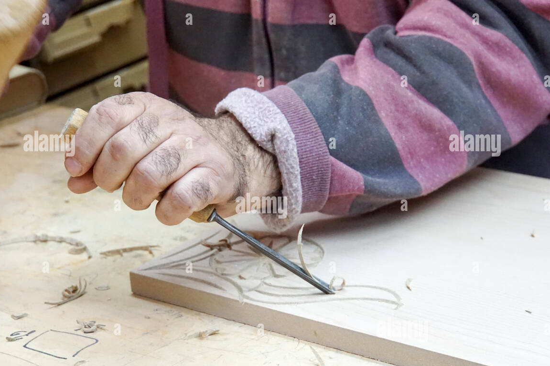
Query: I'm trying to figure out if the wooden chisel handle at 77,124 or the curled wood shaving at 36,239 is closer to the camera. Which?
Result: the wooden chisel handle
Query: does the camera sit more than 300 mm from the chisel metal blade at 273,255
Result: yes
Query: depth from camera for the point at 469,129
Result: 754 mm
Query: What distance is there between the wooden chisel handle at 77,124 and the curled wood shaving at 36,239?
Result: 165 mm
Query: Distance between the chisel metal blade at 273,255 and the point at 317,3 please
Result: 269 mm
